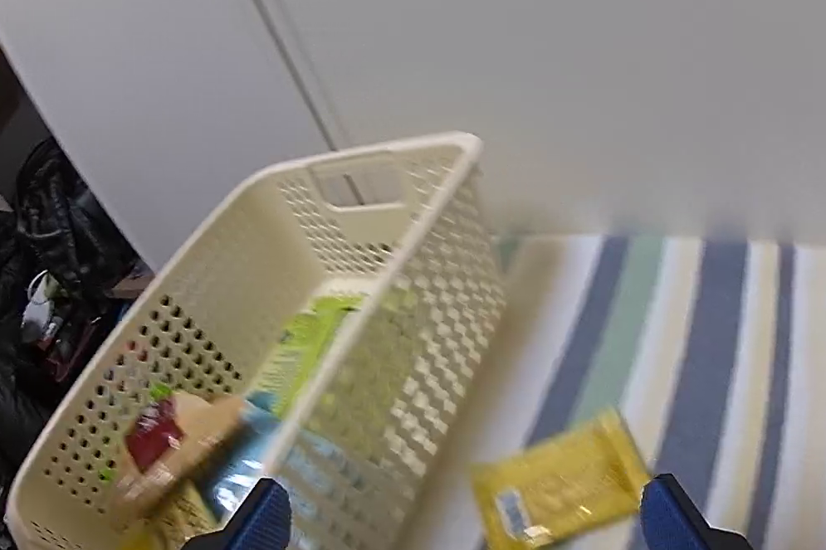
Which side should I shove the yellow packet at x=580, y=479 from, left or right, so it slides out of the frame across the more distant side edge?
Right
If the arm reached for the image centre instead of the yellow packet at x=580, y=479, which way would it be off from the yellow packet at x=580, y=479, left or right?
Left
